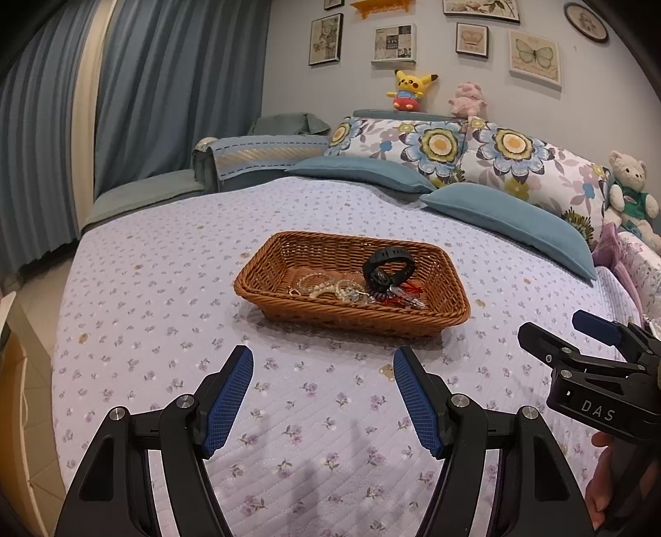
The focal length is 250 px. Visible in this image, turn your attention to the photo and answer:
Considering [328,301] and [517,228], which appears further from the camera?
[517,228]

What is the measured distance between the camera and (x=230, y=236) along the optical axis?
1.799ft

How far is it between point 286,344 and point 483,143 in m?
1.031

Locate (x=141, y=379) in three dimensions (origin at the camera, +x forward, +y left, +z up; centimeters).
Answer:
(21.1, 20.0, -10.5)

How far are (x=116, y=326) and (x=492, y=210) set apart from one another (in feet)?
3.054

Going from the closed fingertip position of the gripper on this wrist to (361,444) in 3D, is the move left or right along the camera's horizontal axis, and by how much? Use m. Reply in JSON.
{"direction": "right", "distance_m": 0.031}

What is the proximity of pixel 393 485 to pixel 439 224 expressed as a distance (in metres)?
0.685

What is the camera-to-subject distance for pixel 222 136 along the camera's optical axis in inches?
74.93

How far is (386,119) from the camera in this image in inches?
43.88

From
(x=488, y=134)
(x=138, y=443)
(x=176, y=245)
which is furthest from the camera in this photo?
(x=488, y=134)

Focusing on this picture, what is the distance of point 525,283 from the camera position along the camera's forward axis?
17.69 inches

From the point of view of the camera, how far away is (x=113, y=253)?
454 millimetres

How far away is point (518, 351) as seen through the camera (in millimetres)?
272

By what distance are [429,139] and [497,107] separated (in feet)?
1.525

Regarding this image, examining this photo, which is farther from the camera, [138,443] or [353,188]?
[353,188]

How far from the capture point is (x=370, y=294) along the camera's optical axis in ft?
1.144

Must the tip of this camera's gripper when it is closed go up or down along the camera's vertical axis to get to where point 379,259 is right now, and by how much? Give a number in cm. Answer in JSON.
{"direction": "up", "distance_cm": 6.5}

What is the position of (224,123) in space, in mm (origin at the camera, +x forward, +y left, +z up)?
(1853, 911, 1438)

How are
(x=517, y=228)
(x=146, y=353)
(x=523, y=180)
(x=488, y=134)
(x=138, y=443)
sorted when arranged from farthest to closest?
(x=488, y=134) > (x=523, y=180) > (x=517, y=228) > (x=146, y=353) > (x=138, y=443)

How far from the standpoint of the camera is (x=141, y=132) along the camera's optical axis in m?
1.388

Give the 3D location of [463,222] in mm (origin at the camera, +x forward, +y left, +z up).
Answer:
(701, -431, 187)

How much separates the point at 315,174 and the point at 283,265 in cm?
76.5

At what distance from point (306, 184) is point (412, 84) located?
83.8 centimetres

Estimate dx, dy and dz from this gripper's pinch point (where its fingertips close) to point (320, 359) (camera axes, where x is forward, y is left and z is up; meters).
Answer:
(0.147, 0.005, -0.052)

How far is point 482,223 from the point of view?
2.164 ft

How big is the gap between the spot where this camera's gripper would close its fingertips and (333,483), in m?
0.126

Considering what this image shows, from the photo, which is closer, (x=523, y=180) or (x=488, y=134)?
(x=523, y=180)
